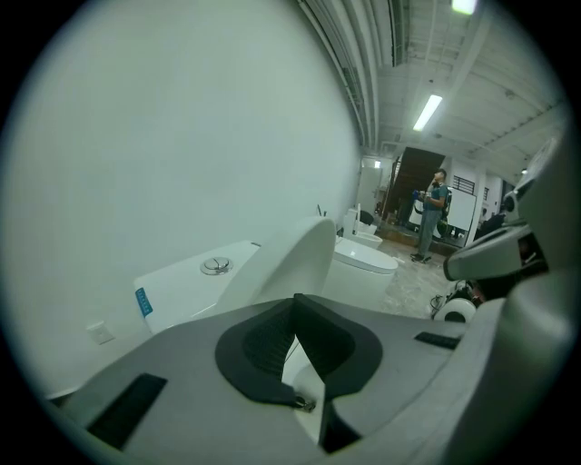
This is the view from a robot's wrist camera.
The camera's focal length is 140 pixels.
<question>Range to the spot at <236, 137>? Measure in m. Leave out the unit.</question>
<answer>0.50</answer>
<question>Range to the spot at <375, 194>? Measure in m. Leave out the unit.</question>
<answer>4.50</answer>
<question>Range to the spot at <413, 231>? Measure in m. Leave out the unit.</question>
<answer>3.45</answer>
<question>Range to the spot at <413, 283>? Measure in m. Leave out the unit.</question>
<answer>1.37</answer>
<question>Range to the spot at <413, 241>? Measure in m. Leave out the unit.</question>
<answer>2.91</answer>
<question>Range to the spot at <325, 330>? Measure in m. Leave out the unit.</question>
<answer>0.07</answer>
